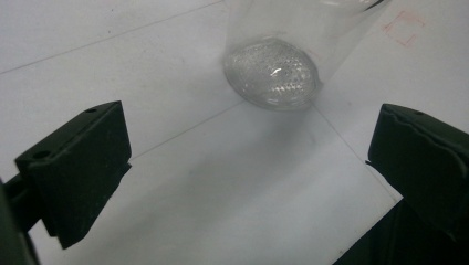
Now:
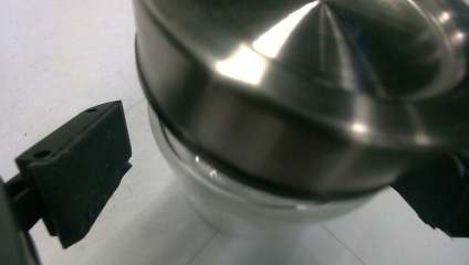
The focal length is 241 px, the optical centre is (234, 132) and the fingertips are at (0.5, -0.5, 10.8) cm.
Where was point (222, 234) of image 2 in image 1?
[248, 103]
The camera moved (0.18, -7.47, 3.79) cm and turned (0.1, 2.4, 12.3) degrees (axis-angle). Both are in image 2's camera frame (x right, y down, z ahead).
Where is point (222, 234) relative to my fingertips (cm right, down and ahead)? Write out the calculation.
Same point in image 1: (248, 103)
Lens distortion: small
Without the rotation = (248, 103) rotated by (-0.1, -2.4, -12.3) degrees = (232, 102)
Parallax in y = 102 - 234 = -132 px
Pixels from centre = 102 - 132 = -30 px
Depth = (focal length × move down - pixels from centre × move ahead) / parallax = (241 × (-7.47) - (-30) × 3.79) / (-132) = (-1800.27 - (-113.7)) / (-132) = -1686.57 / (-132) = 12.8 cm
Right of the camera = (x - centre x) × depth / focal length = (222 - 234) × 12.8 / 241 = -0.6 cm
Down from the camera = (y - centre y) × depth / focal length = (234 - 132) × 12.8 / 241 = 5.4 cm
Offset = (right, down, depth) - fingertips = (-0.6, 5.4, 12.8) - (0.5, -0.5, 10.8) = (-1.1, 5.9, 2.0) cm
Between the fingers? no
